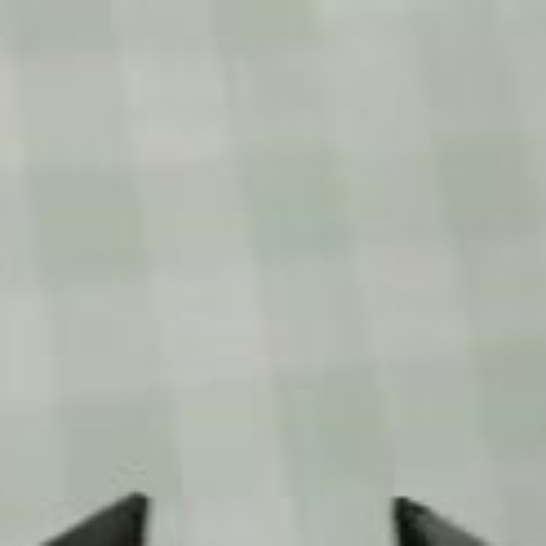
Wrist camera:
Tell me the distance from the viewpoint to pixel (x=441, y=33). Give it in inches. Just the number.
16.9
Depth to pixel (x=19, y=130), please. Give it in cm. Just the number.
39.1
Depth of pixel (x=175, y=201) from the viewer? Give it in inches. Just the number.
15.5
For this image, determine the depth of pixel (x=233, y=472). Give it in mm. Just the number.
370
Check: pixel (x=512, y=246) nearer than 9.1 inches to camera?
no
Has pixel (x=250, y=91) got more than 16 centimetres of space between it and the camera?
yes
